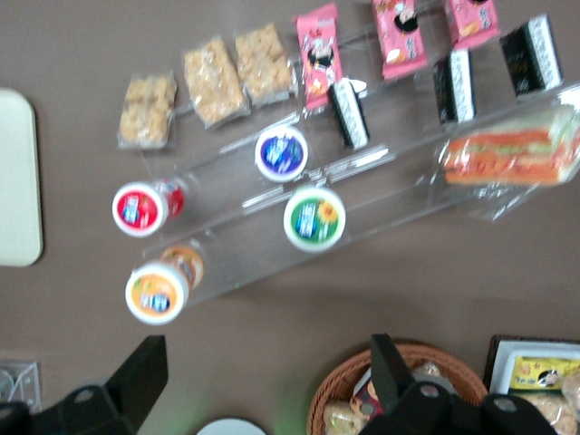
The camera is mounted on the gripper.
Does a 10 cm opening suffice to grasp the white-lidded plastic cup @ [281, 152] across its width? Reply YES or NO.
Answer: YES.
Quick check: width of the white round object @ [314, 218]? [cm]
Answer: 5.5 cm.
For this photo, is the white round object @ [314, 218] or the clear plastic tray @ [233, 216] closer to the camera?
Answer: The white round object.
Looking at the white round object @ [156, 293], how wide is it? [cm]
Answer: 5.6 cm.
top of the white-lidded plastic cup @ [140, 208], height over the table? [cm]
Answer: 17.2 cm.
